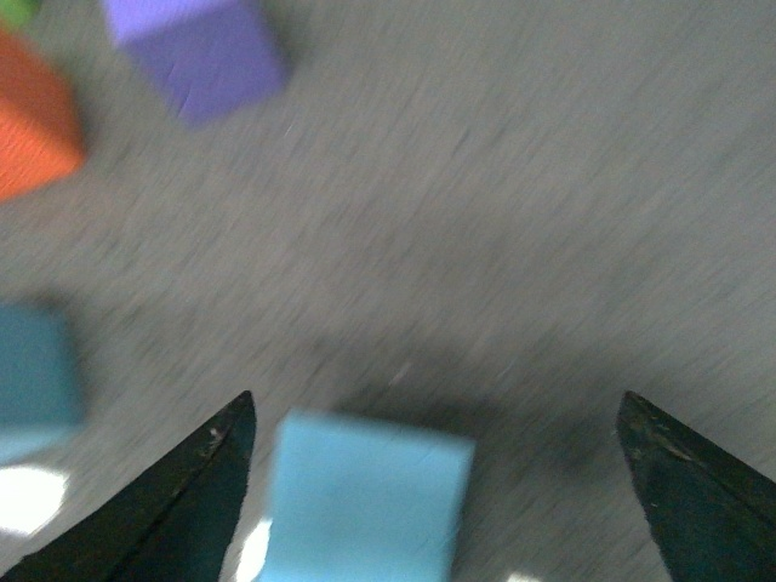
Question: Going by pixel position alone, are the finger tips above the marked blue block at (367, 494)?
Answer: yes

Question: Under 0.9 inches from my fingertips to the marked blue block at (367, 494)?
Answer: no

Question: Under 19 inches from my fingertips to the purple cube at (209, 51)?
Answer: yes

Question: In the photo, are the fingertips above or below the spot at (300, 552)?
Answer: above

